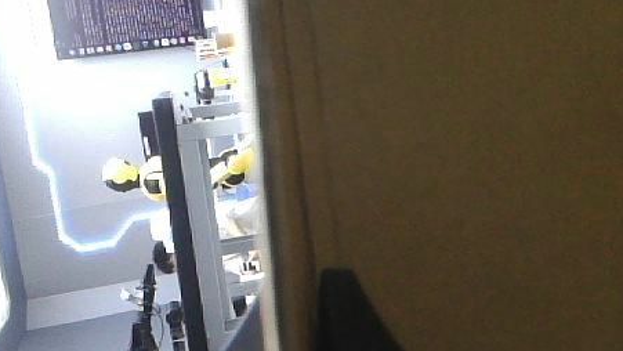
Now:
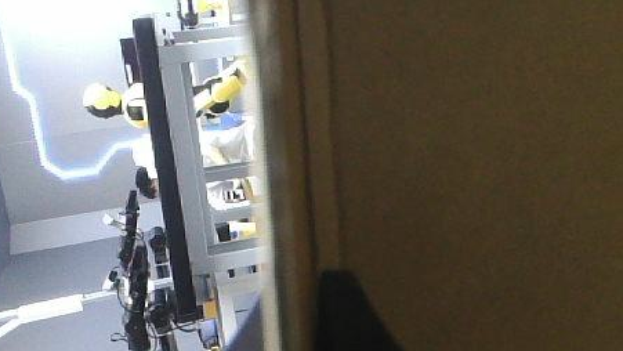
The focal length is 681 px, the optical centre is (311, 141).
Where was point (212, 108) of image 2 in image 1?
[228, 180]
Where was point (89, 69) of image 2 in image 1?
[108, 145]
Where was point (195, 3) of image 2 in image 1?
[211, 78]
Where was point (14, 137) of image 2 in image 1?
[33, 211]
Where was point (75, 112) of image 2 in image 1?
[94, 186]
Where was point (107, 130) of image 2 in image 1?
[125, 203]
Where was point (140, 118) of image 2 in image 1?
[157, 191]
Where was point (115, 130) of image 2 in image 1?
[133, 203]
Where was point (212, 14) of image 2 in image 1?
[227, 87]
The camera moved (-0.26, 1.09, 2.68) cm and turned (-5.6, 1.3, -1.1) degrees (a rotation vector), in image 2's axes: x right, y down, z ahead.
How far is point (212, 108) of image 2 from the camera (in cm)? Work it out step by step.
Same point in image 1: (228, 180)
Lens distortion: small
With the camera's turn undone = (228, 180) rotated by (5.6, -1.3, 1.1) degrees = (212, 112)
Shift in y = 112 − 108 = 4 px, too small to triangulate
Estimated depth ≈ 279.7 cm
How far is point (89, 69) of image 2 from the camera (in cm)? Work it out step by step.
Same point in image 1: (108, 145)
Lens distortion: small
With the camera's turn undone = (108, 145) rotated by (5.6, -1.3, 1.1) degrees = (91, 74)
Shift in y = 74 − 69 = 5 px, too small to triangulate
Estimated depth ≈ 446.2 cm
